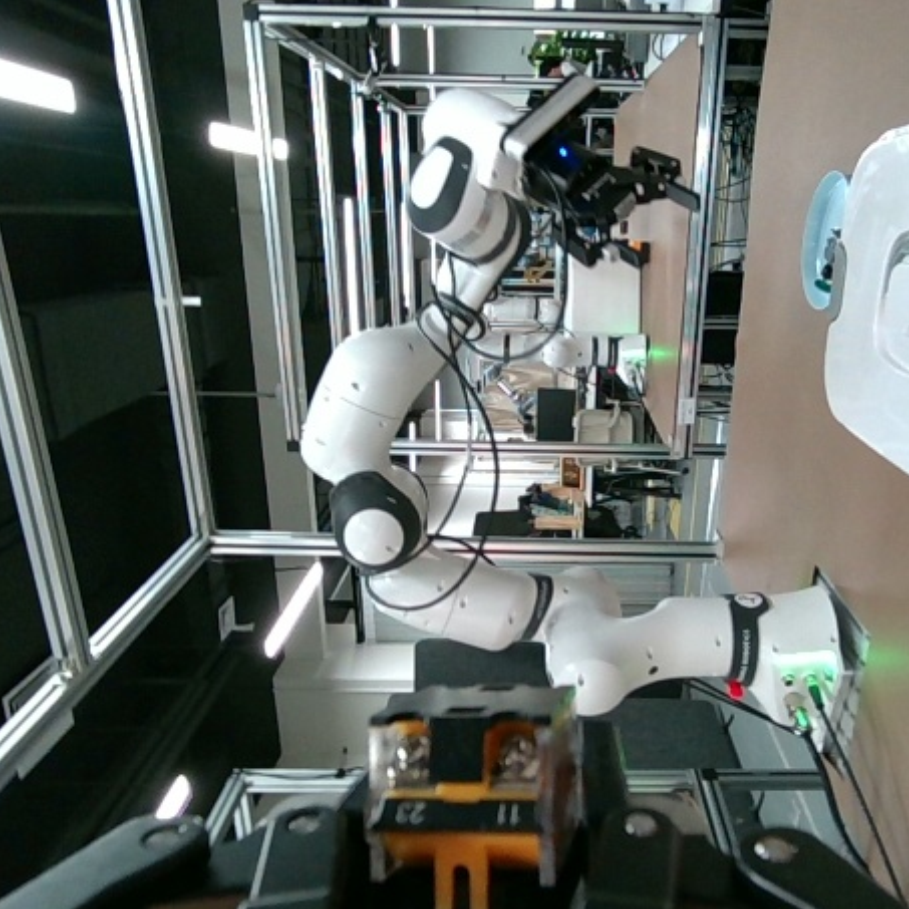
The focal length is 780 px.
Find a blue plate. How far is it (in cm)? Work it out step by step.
Position in the image: (825, 213)
Edges: (810, 304), (832, 171)
Apparent size = sqrt((832 - 810)^2 + (304 - 171)^2) = 135 px
True size: about 18.3 cm
Depth = focal length * true size / apparent size = 780 * 18.3 / 135 = 105.7 cm
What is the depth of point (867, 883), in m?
0.103
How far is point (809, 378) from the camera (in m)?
1.196
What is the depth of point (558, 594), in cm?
109.4
